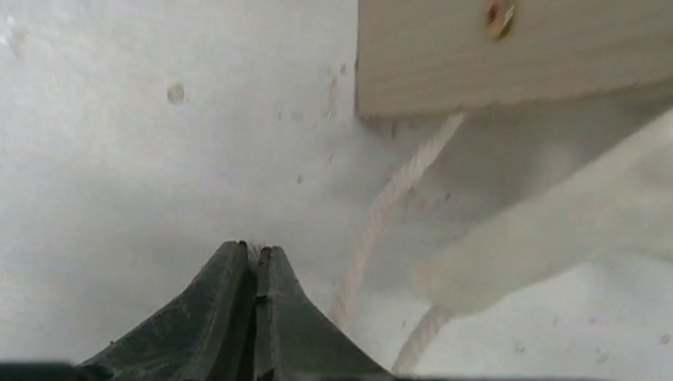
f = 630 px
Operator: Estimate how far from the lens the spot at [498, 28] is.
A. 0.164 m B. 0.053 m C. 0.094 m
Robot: A
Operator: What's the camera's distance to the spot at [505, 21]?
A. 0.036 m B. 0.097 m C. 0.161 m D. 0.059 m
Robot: C
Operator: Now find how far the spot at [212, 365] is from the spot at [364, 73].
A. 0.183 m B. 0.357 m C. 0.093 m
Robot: A
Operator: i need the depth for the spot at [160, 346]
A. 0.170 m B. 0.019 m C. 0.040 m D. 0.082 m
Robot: D
